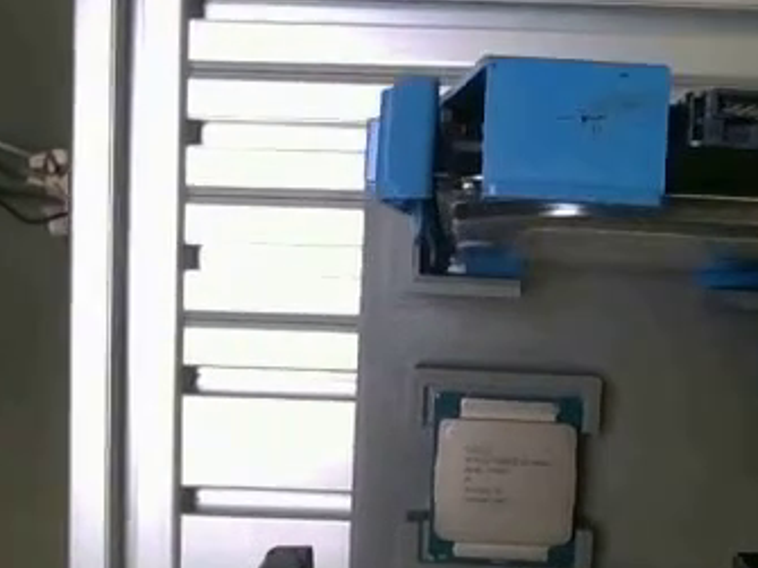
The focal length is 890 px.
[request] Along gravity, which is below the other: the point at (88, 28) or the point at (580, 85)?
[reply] the point at (88, 28)
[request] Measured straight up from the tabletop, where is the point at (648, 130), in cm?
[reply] about 15.7 cm
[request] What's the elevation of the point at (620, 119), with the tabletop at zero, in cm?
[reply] about 15.7 cm
